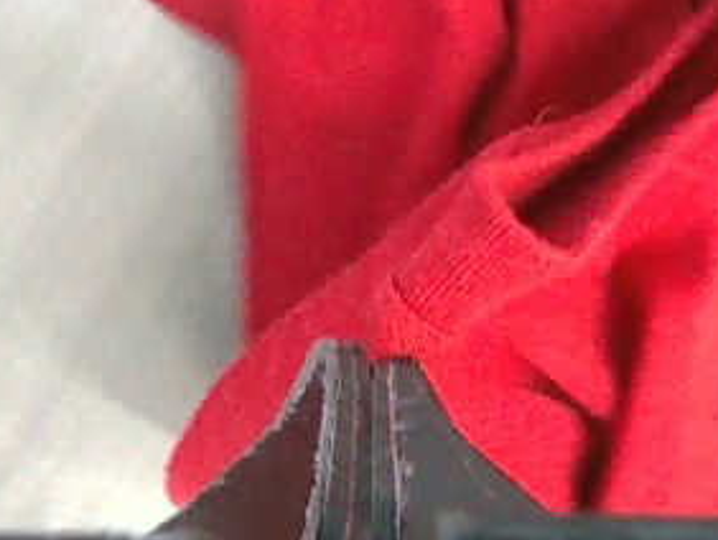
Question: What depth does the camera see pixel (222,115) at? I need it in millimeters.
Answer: approx. 282 millimeters

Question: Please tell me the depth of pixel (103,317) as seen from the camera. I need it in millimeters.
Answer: approx. 286 millimeters

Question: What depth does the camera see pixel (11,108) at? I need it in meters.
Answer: approx. 0.277 meters

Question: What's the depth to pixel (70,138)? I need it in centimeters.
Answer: approx. 27.9 centimeters

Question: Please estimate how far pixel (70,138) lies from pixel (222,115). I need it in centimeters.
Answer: approx. 4.3 centimeters

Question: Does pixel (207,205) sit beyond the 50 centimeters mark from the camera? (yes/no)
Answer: no

